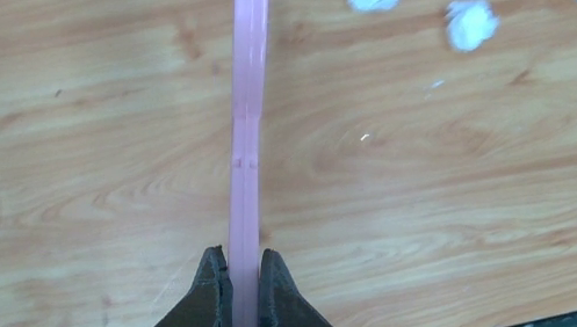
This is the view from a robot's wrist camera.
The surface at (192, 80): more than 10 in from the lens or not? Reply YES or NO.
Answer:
YES
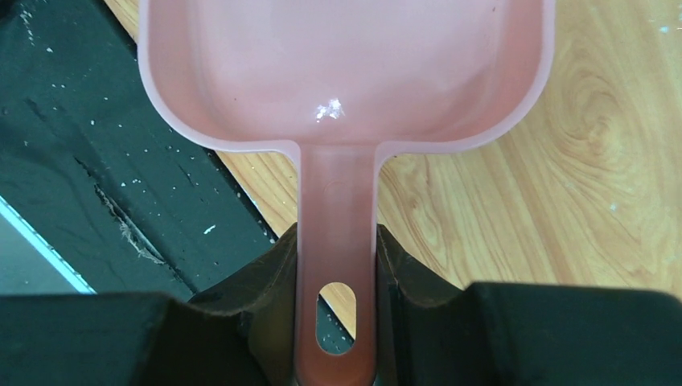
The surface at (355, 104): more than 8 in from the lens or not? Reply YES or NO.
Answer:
NO
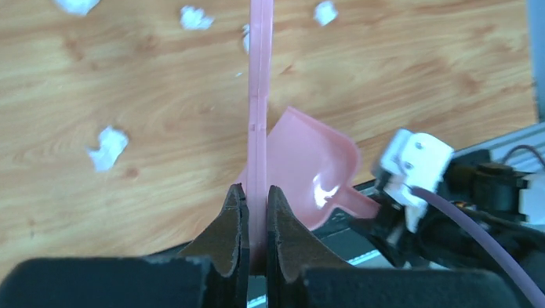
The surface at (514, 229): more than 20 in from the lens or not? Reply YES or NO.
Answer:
NO
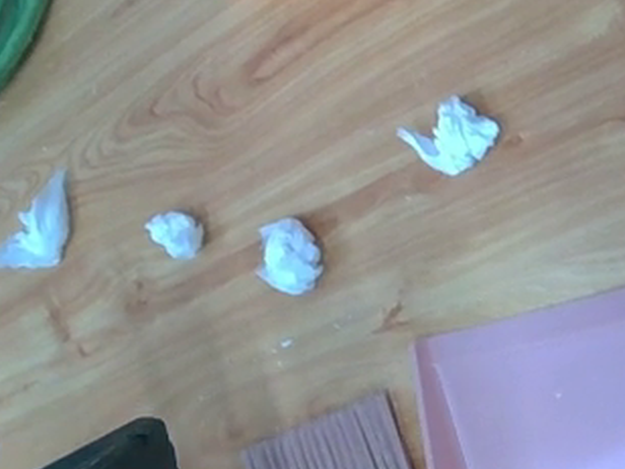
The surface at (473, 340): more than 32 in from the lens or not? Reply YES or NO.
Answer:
NO
